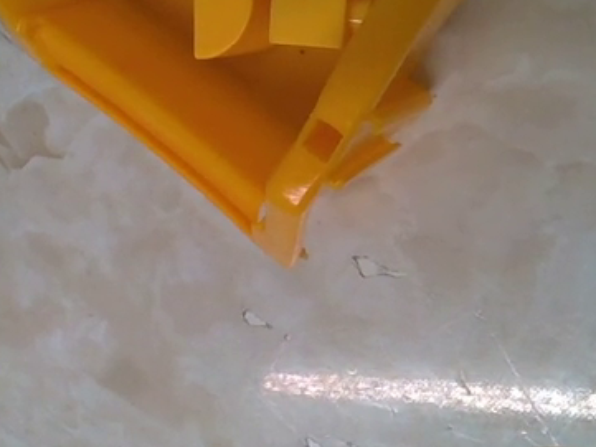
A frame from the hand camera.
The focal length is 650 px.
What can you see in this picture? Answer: A yellow-orange plastic object with angled edges sits at the top of the view, over a pale, mottled, marble-like surface with a few chips and scratches and a bright streak of reflected light.
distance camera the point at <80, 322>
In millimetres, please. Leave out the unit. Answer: 285
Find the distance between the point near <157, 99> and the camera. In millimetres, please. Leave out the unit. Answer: 188
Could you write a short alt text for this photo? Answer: Bright yellow plastic piece above a worn, marble-patterned surface.
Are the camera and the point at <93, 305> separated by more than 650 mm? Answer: no
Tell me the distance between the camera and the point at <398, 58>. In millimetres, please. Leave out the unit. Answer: 123
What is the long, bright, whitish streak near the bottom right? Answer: It looks like light reflecting off the shiny surface.
